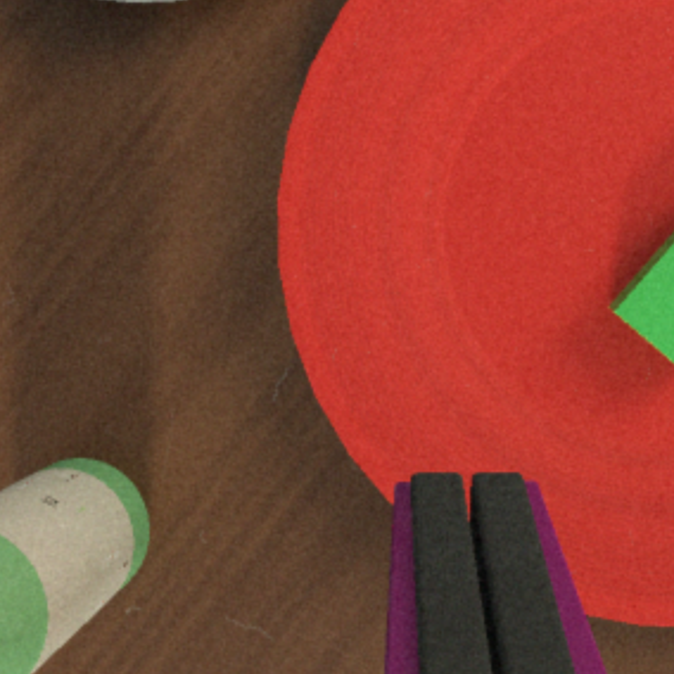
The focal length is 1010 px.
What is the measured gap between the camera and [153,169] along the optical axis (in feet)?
1.125

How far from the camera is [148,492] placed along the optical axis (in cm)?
35.5

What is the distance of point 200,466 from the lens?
1.151ft

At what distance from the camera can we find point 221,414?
34.8 centimetres

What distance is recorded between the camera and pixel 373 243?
1.058ft
